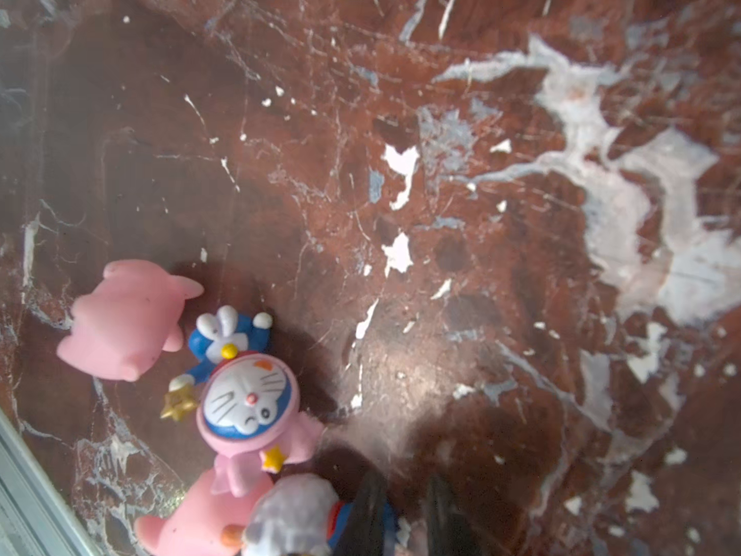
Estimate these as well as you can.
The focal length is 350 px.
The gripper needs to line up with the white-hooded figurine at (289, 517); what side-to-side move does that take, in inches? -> 1.2in to the left
